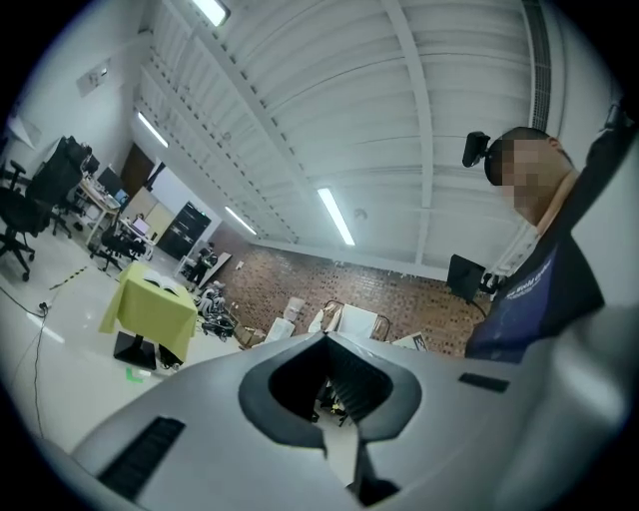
point <360, 132> depth value	4 feet
camera-nearest of point <349, 231> and point <220, 321>	Point <349, 231>
distance from camera to point <233, 328>	9 feet
distance point <360, 132> to point <248, 202>	11 feet
point <381, 318> depth value	7 feet
point <426, 156> camera range	4 feet
point <233, 328> to point <381, 318> dist	10 feet
